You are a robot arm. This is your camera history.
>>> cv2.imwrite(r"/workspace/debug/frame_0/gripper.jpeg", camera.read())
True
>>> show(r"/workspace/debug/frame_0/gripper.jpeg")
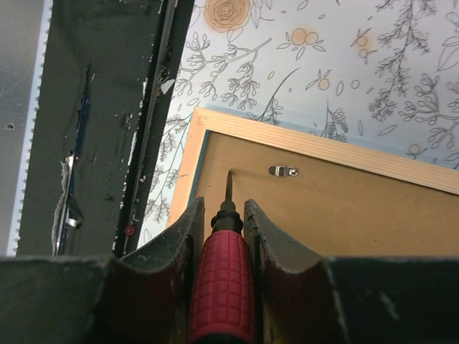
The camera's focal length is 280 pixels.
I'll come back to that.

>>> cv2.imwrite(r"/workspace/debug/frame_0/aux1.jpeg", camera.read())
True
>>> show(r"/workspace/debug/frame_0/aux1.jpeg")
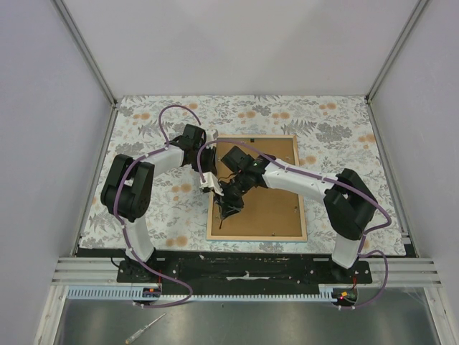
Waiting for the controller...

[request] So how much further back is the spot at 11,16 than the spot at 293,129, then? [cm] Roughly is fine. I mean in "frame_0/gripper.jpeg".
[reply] The depth of the spot at 11,16 exceeds that of the spot at 293,129 by 6 cm.
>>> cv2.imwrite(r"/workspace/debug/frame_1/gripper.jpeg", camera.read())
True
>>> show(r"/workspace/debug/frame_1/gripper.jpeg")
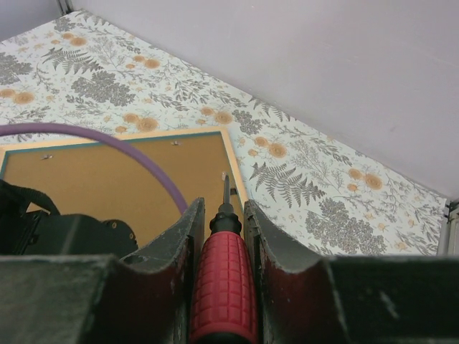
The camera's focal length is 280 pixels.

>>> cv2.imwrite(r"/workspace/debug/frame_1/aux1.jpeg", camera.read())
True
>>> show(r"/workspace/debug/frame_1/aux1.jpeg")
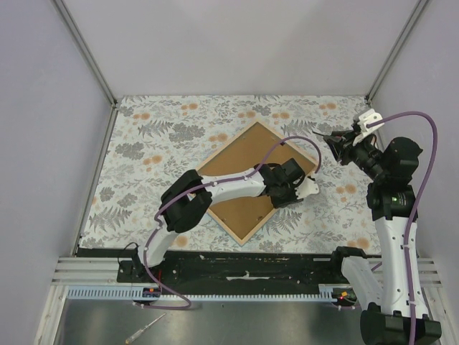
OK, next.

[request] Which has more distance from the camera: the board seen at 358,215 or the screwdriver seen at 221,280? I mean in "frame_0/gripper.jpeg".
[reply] Measured from the camera, the farther of the screwdriver seen at 221,280 and the board seen at 358,215 is the board.
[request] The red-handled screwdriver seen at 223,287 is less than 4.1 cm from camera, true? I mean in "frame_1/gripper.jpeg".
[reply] No
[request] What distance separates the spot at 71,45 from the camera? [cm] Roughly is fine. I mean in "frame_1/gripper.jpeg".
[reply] The depth of the spot at 71,45 is 74 cm.
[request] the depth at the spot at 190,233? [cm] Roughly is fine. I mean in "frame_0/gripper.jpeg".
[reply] Seen from the camera, the spot at 190,233 lies at a depth of 10 cm.
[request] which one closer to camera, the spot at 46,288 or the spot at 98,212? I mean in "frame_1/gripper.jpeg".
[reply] Comparing how far the spot at 46,288 and the spot at 98,212 are from the camera, the nearer is the spot at 46,288.
